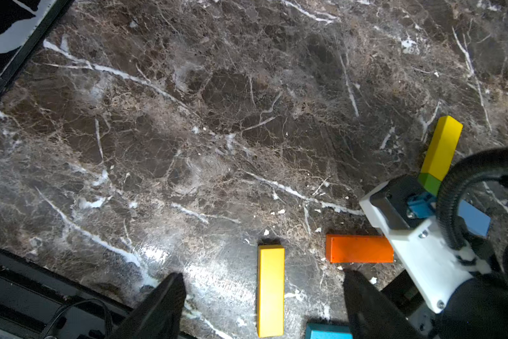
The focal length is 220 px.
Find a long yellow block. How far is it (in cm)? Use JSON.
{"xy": [270, 291], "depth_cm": 24.8}
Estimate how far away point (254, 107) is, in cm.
27.8
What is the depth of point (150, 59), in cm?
25.9
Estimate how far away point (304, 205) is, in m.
0.280
